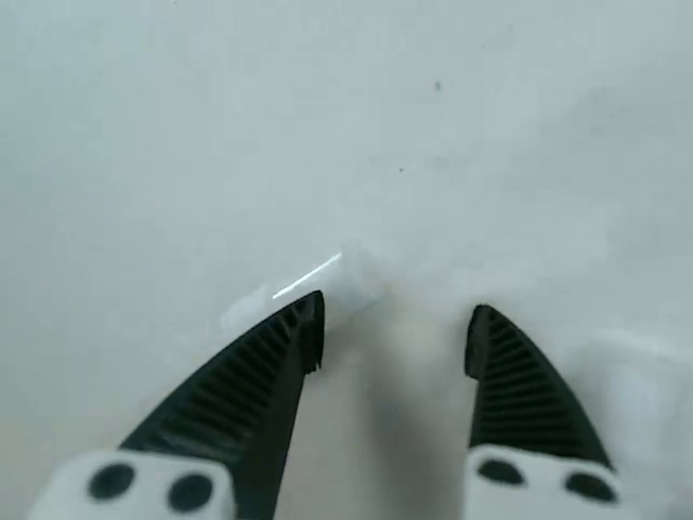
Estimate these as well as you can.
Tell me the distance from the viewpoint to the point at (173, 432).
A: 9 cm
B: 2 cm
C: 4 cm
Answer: A
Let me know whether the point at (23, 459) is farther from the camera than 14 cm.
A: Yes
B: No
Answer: A
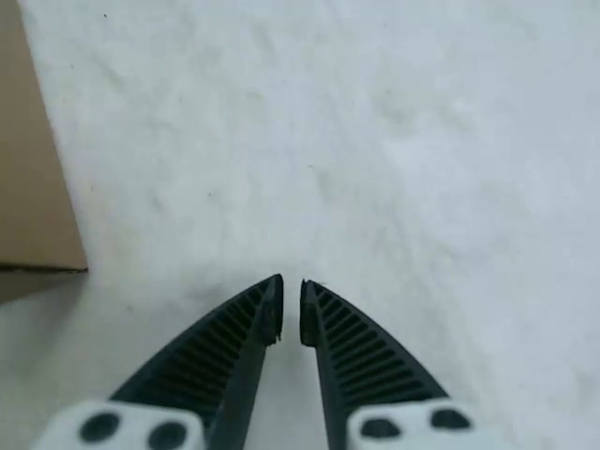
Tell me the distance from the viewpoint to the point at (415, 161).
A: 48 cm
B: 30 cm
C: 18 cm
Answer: C
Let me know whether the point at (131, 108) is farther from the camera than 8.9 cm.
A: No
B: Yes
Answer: B
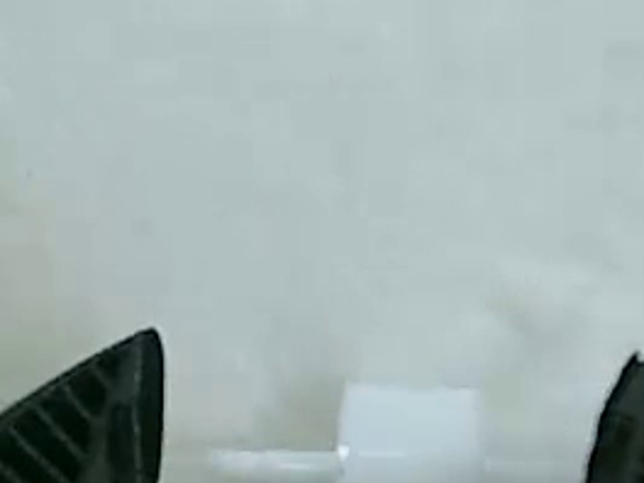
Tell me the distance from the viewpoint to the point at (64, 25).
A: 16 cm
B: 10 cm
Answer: A
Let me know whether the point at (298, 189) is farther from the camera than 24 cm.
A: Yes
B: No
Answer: B
